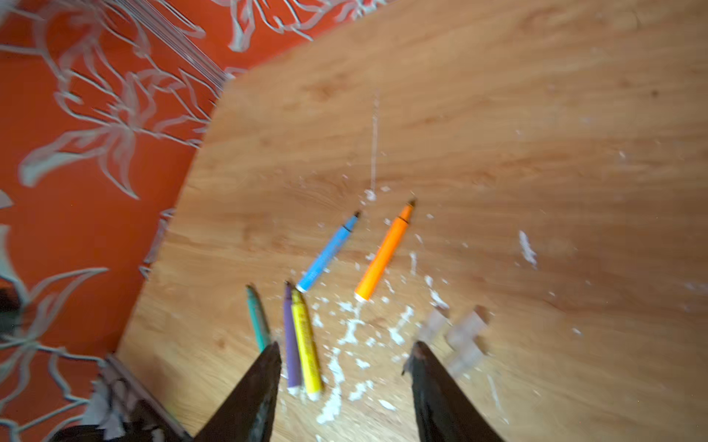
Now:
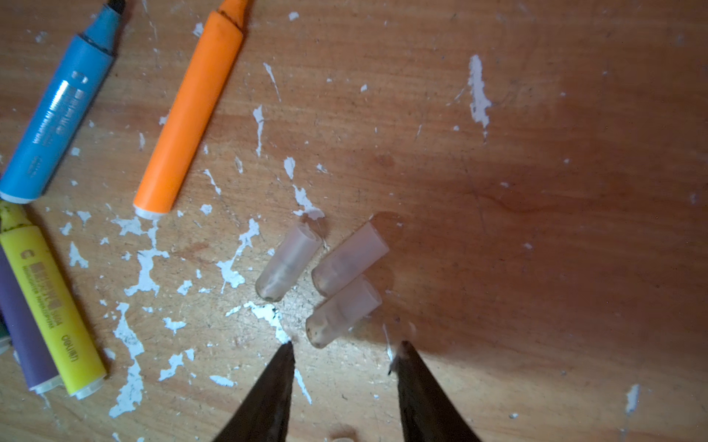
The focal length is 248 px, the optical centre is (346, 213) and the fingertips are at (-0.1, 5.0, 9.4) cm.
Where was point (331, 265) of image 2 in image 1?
[454, 333]
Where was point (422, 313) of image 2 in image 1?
[514, 370]
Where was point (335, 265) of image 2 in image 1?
[456, 333]
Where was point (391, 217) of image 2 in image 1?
[487, 309]
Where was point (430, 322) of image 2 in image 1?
[521, 377]
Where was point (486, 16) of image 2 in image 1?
[524, 214]
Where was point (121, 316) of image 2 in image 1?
[333, 356]
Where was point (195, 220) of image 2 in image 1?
[379, 305]
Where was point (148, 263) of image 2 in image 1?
[352, 326]
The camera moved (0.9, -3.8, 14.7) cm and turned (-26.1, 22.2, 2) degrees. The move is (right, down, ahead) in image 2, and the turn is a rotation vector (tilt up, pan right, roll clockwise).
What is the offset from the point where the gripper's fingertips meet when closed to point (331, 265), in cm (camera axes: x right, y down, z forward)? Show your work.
Same point in image 1: (454, 333)
Lens distortion: small, but non-square pixels can throw off triangulation
Depth ≈ 11.4 cm
Right of the camera ≈ -0.7 cm
Down from the camera ≈ 2.2 cm
Offset = (right, down, depth) − fingertips = (-0.7, 2.2, 11.4) − (-0.1, 5.0, 9.4) = (-0.6, -2.8, 2.0) cm
Is that point where the fingertips would close? no
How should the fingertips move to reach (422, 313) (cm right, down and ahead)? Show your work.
Same point in image 1: (514, 370)
Lens distortion: small
With the camera's turn undone = (514, 370) rotated by (26.1, -22.2, -2) degrees = (387, 225)
Shift in y = 225 − 313 = -88 px
Pixels from centre = 225 − 213 = 12 px
Depth = (focal length × move down − pixels from centre × move ahead) ÷ shift = (248 × (-3.8) − 12 × 14.7) ÷ (-88) = (-942.4 − 176.4) ÷ (-88) = -1118.8 ÷ (-88) = 12.7 cm
Right of the camera ≈ 3.9 cm
Down from the camera ≈ 4.8 cm
Offset = (right, down, depth) − fingertips = (3.9, 4.8, 12.7) − (-0.1, 5.0, 9.4) = (4.0, -0.2, 3.3) cm
Is that point where the fingertips would close? no
